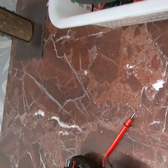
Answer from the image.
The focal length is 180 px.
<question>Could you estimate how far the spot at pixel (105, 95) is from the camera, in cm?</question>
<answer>34.9 cm</answer>
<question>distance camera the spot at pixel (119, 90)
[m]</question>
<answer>0.324 m</answer>
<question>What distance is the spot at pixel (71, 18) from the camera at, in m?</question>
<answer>0.270 m</answer>
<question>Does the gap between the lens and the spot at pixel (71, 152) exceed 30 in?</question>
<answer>no</answer>
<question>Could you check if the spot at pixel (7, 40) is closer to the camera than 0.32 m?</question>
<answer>no</answer>
